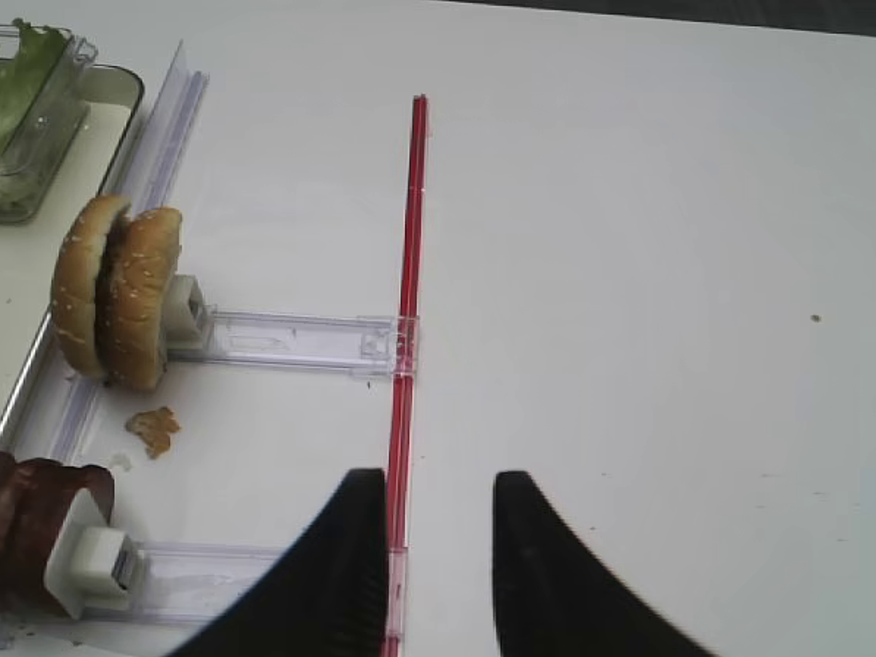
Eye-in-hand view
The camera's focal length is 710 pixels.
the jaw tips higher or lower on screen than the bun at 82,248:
lower
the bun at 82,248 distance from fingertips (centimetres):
25.7
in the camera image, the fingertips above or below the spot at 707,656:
above
